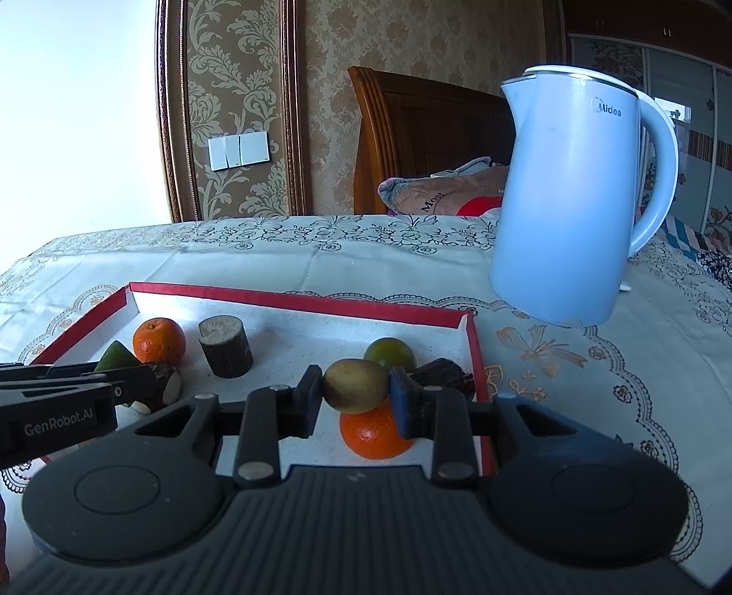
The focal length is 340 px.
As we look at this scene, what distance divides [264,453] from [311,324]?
20.1cm

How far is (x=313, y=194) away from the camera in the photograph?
1113mm

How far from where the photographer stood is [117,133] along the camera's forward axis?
2.108 ft

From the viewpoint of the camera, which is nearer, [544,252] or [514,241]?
[544,252]

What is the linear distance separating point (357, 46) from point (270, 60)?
0.381m

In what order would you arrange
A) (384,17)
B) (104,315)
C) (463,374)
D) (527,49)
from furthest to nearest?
(527,49) → (384,17) → (104,315) → (463,374)

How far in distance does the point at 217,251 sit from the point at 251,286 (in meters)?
0.122

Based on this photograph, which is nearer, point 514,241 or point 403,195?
point 514,241

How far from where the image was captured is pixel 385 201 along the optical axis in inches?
42.85

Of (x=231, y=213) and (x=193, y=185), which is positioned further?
(x=231, y=213)

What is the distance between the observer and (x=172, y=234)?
0.518 meters

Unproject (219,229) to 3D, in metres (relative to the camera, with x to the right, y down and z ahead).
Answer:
(-0.222, -0.099, 0.523)

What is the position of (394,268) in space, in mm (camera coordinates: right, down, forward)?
(43, -23, 378)

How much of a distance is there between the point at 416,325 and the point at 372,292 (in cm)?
9.2

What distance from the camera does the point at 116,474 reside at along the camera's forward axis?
0.045 m

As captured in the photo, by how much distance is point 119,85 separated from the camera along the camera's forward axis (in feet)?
1.922

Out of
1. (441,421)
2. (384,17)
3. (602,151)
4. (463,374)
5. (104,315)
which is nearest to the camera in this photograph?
(441,421)

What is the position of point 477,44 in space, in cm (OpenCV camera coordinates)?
(64.6, -129.3, 137.4)

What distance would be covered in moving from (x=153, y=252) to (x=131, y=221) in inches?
18.00

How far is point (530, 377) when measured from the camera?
217 millimetres

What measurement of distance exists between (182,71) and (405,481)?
944 millimetres

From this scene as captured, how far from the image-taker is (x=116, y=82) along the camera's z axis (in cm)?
57.8

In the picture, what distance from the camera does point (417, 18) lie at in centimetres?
108.9
